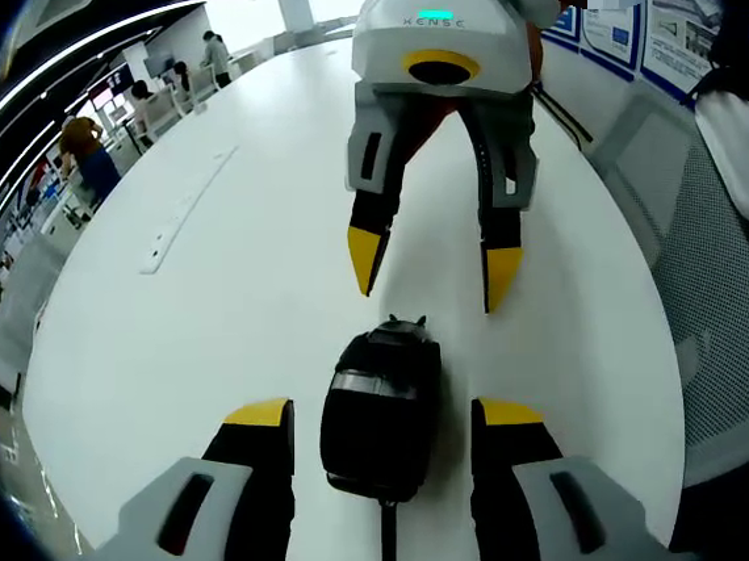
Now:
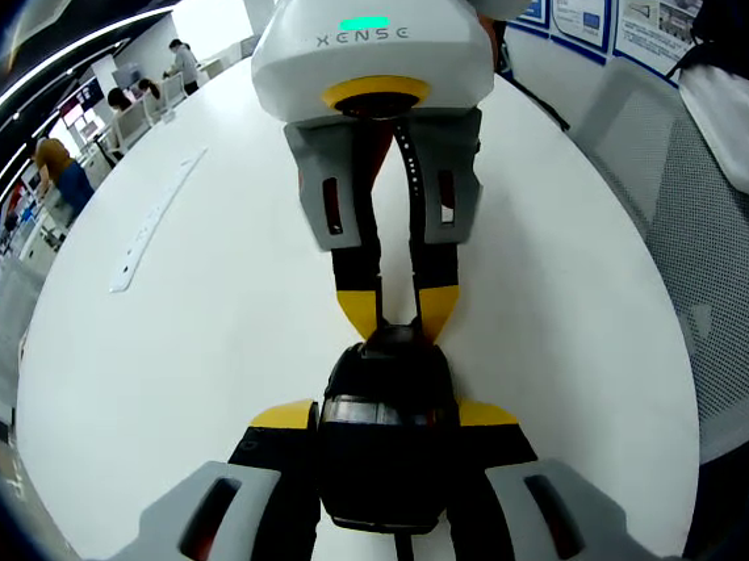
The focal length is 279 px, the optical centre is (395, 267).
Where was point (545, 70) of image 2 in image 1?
[574, 82]
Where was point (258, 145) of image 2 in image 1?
[290, 143]
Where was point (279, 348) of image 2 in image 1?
[302, 331]
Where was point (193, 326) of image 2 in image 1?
[222, 307]
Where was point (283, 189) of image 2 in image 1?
[314, 188]
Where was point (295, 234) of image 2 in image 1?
[323, 230]
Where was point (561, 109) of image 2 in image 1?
[585, 123]
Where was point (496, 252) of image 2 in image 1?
hidden
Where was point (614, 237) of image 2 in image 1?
[620, 252]
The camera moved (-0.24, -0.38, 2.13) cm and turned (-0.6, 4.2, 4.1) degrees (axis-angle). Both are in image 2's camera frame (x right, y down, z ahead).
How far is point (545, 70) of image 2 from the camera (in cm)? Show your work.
In image 1: (574, 82)
Lens distortion: too large to triangulate
Depth: about 175.7 cm
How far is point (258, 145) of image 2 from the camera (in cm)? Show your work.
In image 1: (290, 143)
Lens distortion: too large to triangulate
Depth: about 35.5 cm
